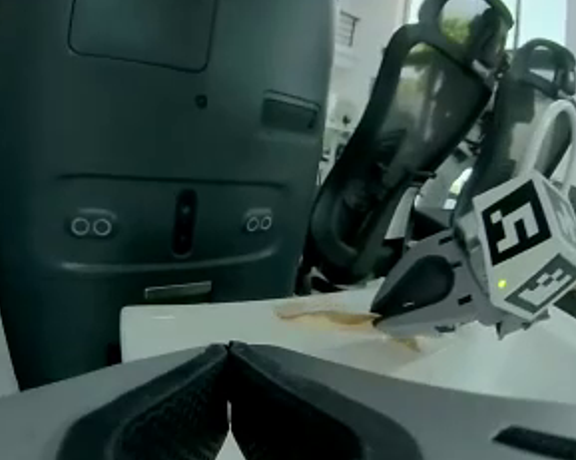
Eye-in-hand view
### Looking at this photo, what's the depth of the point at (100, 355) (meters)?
0.368 m

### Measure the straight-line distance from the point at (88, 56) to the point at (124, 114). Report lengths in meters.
0.072 m

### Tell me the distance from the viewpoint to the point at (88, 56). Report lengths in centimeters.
22.7 cm

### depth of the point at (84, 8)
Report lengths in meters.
0.205 m

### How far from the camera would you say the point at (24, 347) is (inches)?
12.0 in

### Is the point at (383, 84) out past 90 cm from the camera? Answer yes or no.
No

